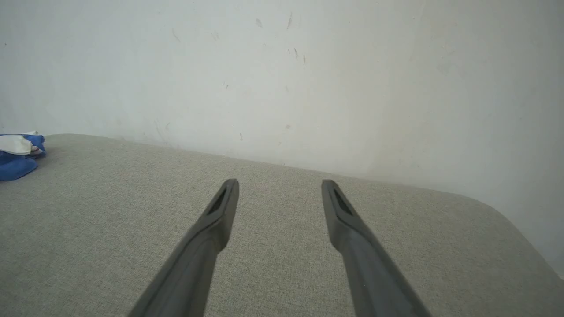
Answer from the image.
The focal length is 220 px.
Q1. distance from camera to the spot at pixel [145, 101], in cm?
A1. 59.1 centimeters

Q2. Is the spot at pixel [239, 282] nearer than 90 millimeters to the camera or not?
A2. no

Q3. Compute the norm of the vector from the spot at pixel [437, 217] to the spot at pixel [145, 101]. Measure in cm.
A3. 69.8 centimeters

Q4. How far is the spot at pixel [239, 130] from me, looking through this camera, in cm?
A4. 55.9 centimeters

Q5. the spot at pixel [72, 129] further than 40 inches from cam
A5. no

